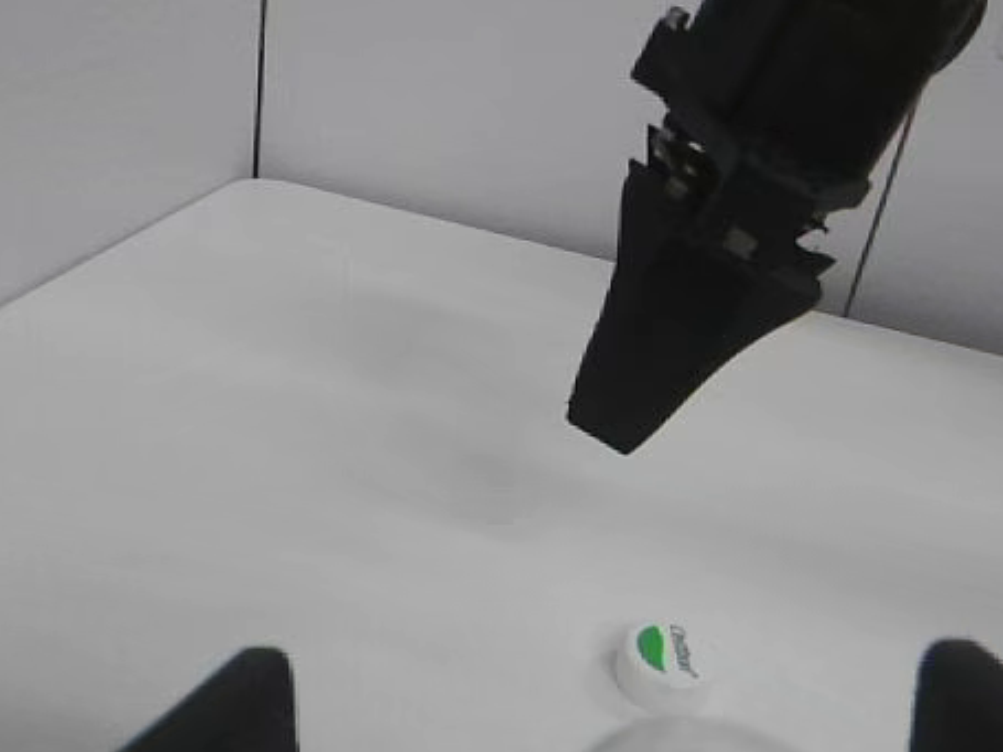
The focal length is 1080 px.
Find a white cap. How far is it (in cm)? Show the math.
Location: (658, 667)
Endpoints: (616, 669), (702, 669)
Size in the image = 702 − 616 = 86 px
Real size ≈ 2.8 cm
Distance from the camera = focal length × real size / size in the image = 1080 × 2.8 / 86 = 35.2 cm
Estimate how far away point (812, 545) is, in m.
0.445
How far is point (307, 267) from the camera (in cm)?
58.2
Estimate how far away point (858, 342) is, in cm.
64.6
